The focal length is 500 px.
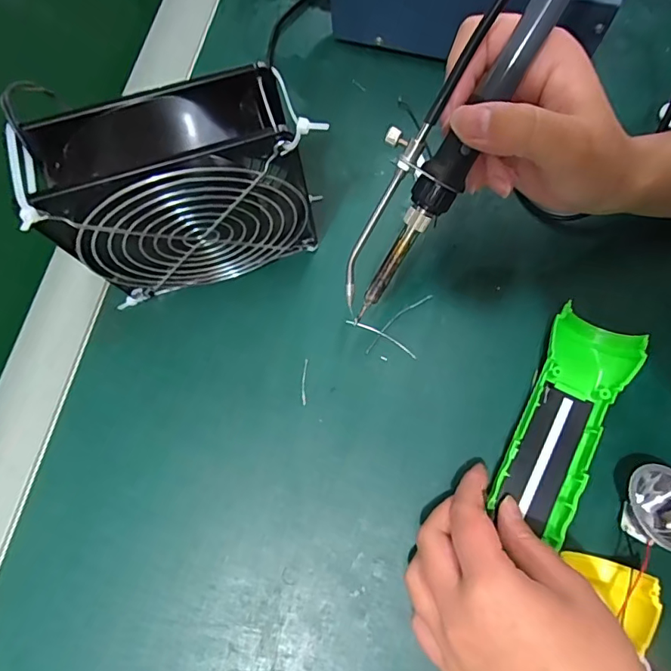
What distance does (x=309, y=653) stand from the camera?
0.27 m

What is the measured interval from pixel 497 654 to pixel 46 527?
0.24 meters

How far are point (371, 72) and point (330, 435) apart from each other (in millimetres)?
258

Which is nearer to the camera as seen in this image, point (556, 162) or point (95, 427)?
point (556, 162)

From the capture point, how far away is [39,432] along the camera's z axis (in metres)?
0.31

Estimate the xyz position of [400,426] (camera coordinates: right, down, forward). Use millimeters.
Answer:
(41, 55, 301)

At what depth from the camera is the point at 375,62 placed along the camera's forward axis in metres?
0.36

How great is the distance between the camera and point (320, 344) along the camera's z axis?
31.3cm

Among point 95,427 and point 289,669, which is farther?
point 95,427

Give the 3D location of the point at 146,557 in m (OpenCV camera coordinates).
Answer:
(-0.103, 0.123, 0.289)

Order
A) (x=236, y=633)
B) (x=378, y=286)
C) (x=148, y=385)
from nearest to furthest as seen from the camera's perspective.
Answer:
(x=378, y=286) → (x=236, y=633) → (x=148, y=385)

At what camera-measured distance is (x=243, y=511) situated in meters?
0.29

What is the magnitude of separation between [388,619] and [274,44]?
383 mm

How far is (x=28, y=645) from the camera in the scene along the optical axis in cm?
28.3

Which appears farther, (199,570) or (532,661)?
(199,570)

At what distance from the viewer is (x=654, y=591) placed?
0.799 feet

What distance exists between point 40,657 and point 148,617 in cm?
5.7

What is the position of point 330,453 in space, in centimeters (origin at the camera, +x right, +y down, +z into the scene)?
(-0.2, 6.9, 30.0)

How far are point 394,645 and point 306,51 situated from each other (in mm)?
389

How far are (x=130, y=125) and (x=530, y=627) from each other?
27.5 cm

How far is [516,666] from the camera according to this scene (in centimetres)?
20.0

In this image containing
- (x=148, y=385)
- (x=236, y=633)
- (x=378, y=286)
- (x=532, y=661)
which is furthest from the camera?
(x=148, y=385)

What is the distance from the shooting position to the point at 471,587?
0.22 metres
